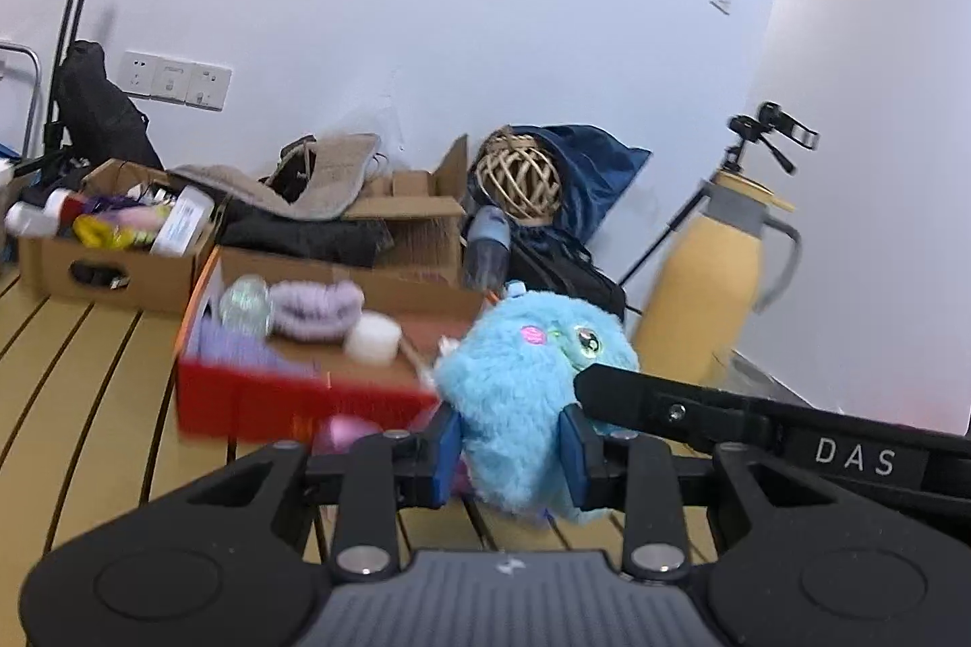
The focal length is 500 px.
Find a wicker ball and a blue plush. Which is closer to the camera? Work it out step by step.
Wicker ball: pixel (516, 172), depth ≈ 101.2 cm
Blue plush: pixel (509, 376), depth ≈ 14.7 cm
Depths: 14.7 < 101.2
Closer: blue plush
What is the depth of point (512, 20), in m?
1.018
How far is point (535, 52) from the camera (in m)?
1.068
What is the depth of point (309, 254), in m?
0.553
